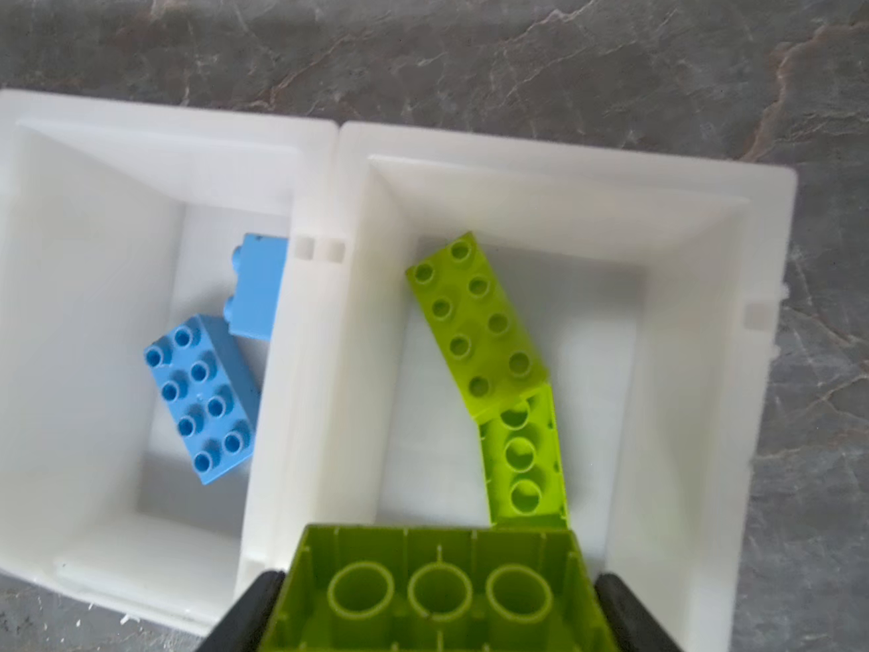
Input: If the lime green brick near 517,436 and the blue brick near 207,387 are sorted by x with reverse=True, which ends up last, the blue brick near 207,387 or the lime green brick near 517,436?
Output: the blue brick
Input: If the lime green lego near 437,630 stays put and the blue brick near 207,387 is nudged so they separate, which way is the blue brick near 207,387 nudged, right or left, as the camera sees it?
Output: left
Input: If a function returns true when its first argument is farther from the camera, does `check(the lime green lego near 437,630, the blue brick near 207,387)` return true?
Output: no
